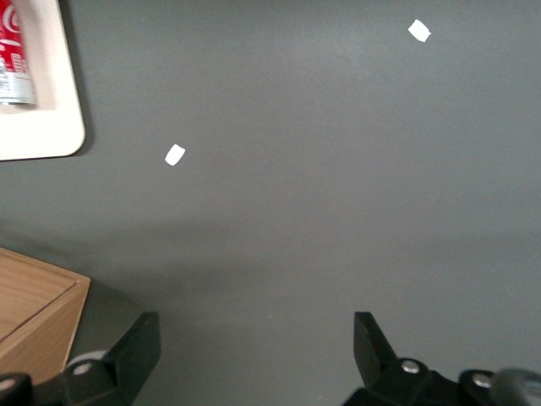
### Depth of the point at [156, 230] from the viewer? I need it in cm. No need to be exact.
Looks like 50 cm.

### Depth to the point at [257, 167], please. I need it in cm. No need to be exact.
I'd say 48 cm.

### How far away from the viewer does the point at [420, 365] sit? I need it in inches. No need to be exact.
I'd estimate 4 in.

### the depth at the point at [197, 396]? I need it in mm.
That's 565 mm.

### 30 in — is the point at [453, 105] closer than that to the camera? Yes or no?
Yes

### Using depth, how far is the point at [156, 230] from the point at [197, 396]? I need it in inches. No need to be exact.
It comes to 12 in.

